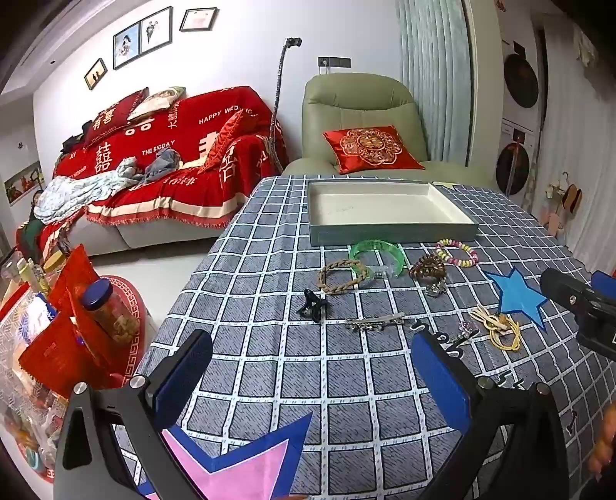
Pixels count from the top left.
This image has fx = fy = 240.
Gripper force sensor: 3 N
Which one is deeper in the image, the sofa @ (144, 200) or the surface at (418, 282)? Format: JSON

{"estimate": "sofa @ (144, 200)"}

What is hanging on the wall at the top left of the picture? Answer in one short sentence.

Several framed pictures are hanging there.

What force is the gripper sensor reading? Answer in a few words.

3 N

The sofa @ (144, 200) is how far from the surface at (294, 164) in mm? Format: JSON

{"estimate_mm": 817}

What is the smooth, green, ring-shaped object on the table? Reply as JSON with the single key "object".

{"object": "bracelet"}

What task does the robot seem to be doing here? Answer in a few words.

Probably sorting jewelry on a table

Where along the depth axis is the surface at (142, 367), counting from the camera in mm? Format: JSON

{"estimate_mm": 181}

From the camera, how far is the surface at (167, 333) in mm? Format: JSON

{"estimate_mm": 220}

